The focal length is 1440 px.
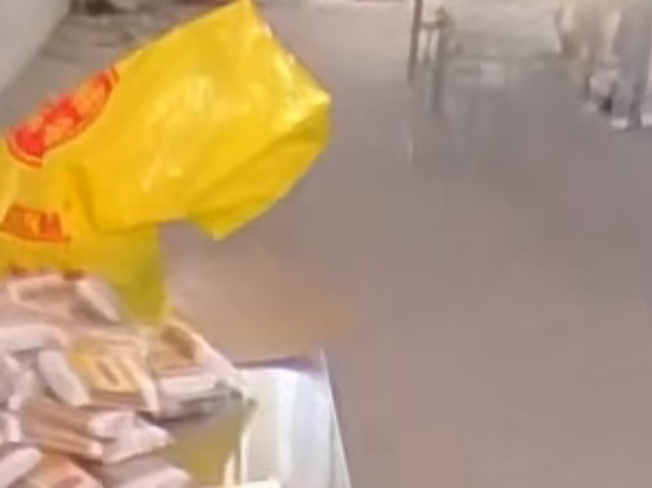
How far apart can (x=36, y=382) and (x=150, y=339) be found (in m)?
0.191

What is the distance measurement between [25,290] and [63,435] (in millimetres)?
278

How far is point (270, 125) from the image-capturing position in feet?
4.346

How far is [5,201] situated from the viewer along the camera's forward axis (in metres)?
1.325

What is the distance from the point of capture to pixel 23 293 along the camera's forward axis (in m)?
1.232

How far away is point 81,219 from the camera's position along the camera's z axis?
129.9 cm

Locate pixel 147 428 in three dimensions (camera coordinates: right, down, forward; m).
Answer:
(-0.128, 0.133, 1.029)

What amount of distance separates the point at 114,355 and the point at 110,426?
5.6 cm

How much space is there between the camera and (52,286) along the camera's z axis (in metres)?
1.194

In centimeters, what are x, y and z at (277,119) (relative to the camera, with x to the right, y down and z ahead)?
(-4.5, -11.4, 132.2)

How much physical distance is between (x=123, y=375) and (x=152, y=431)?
0.151 feet

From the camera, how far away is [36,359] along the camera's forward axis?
103.2 centimetres

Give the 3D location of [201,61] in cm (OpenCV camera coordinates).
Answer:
(-12.2, -17.8, 140.9)

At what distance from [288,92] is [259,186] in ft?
0.294

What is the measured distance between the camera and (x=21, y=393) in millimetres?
1024

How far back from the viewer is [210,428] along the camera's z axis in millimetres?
1158

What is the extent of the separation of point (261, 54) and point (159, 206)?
16.6 cm

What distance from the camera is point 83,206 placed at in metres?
1.312
